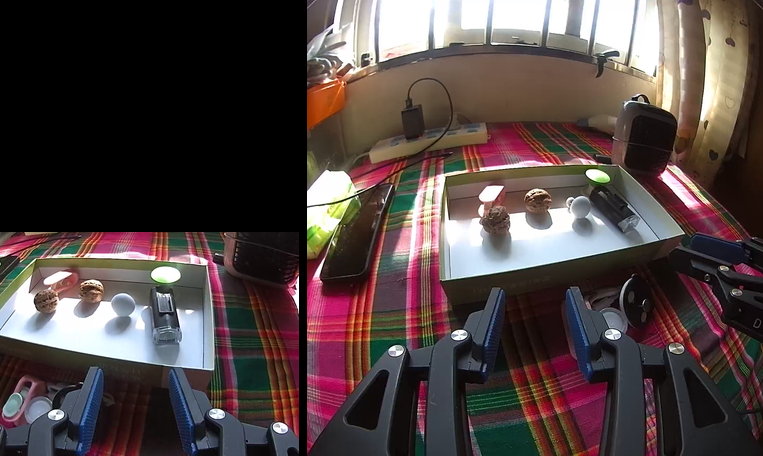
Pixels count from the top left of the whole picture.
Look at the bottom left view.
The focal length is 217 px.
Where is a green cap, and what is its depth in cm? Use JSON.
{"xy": [165, 275], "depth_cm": 23.9}
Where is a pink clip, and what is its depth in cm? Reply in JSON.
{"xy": [61, 279], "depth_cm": 26.5}
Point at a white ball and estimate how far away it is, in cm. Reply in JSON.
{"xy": [122, 304], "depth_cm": 22.7}
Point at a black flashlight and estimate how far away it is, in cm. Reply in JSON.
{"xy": [163, 311], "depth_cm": 20.7}
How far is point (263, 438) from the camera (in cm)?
6.5
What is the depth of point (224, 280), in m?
0.28
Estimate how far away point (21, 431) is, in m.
0.07
